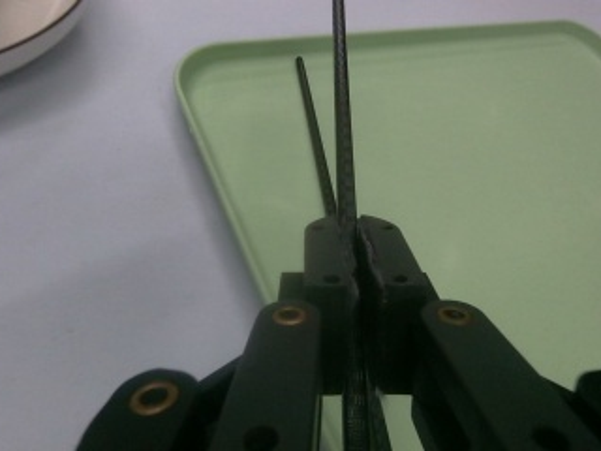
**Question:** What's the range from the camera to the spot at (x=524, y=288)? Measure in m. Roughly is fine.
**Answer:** Roughly 0.20 meters.

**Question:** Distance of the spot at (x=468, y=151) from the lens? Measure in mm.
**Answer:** About 247 millimeters.

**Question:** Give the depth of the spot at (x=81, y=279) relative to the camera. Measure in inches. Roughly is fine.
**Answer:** Close to 6 inches.

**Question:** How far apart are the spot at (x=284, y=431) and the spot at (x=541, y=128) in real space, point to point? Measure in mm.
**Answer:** Just about 301 millimeters.

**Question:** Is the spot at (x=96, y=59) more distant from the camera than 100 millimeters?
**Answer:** yes

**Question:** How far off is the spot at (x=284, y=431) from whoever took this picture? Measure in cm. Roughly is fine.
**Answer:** Roughly 5 centimeters from the viewpoint.

